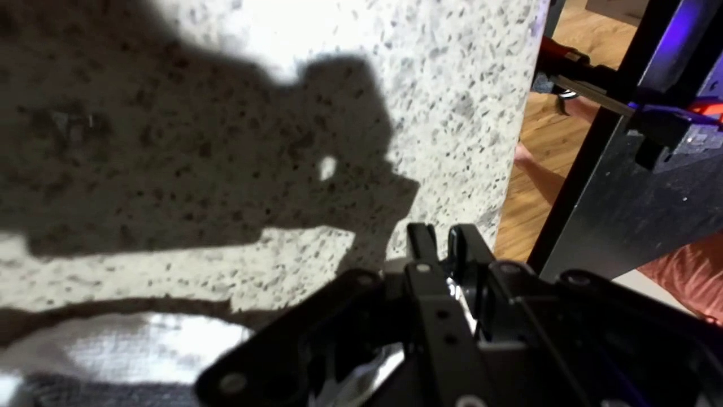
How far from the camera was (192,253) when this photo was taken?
0.472ft

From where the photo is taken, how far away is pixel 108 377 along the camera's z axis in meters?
0.124

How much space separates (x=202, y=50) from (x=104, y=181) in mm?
46

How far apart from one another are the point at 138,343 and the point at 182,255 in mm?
30

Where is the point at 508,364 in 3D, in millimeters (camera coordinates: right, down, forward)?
(31, 35, 91)

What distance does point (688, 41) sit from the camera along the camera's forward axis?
23.1cm

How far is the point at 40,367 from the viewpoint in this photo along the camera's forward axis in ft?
0.381

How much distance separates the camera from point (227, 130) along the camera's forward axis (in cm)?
12.4

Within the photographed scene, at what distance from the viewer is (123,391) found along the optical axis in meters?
0.125

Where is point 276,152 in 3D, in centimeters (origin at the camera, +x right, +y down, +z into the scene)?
(-2.9, -1.7, 13.6)

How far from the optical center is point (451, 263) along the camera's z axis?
169 mm

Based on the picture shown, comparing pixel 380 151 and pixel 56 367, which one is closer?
pixel 56 367

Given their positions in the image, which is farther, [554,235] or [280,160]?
[554,235]

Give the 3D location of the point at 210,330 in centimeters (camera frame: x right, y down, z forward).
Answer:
(-5.6, 4.6, 15.1)

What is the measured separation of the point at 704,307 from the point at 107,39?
4.385 feet

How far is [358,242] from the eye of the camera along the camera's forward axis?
0.183m

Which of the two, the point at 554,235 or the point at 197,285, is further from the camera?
the point at 554,235

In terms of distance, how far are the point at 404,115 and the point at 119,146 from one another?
0.093 m

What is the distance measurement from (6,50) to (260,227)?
0.084 m

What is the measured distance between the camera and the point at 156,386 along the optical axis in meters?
0.131

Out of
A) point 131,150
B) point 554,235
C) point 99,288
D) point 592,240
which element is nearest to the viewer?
point 131,150

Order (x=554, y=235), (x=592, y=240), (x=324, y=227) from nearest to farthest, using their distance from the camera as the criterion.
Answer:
(x=324, y=227), (x=554, y=235), (x=592, y=240)
